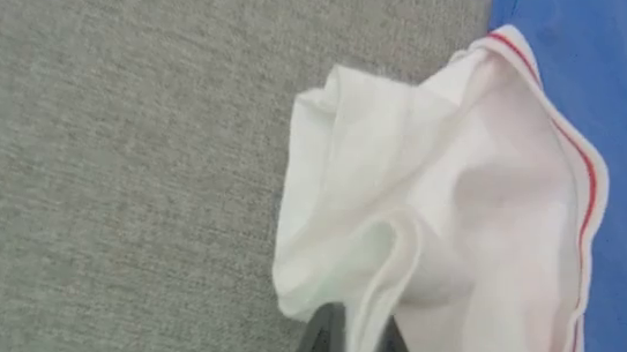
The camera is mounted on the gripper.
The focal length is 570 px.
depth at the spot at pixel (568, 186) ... 14.7 cm
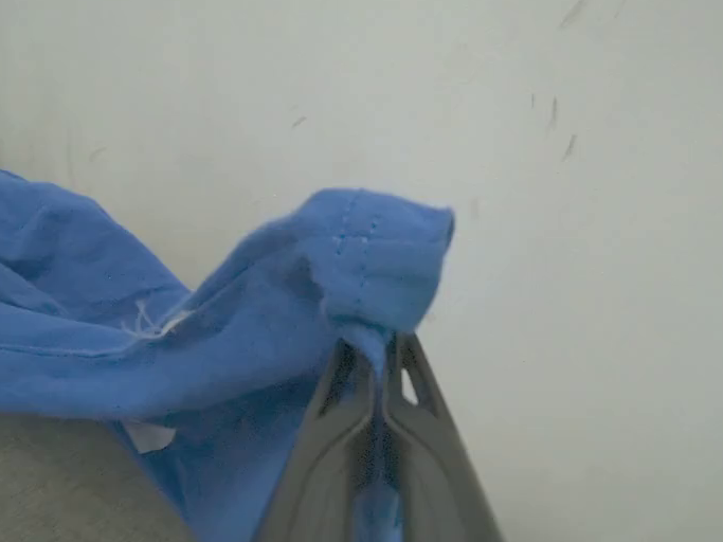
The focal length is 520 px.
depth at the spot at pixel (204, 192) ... 41.5 cm
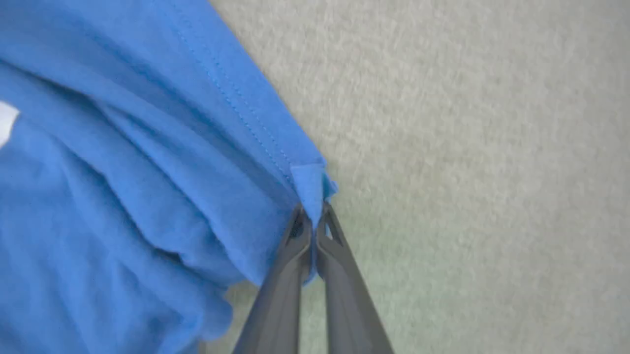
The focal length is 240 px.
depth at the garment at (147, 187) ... 8.2 cm
